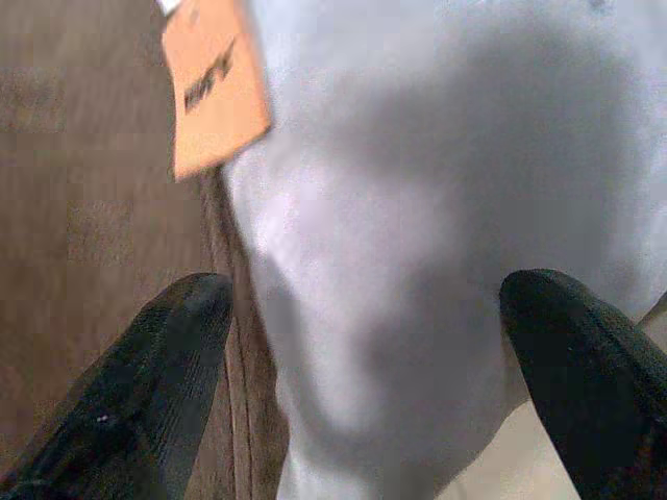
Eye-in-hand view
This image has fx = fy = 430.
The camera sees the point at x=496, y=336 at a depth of ninety-seven millimetres.
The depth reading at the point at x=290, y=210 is one hundred eleven millimetres.
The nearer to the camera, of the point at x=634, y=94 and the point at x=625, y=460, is the point at x=625, y=460.
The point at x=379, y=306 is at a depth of one hundred one millimetres.
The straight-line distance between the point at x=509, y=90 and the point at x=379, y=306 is fifty-nine millimetres.
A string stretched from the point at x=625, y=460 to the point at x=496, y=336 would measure thirty-four millimetres.
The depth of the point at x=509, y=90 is ninety-eight millimetres.
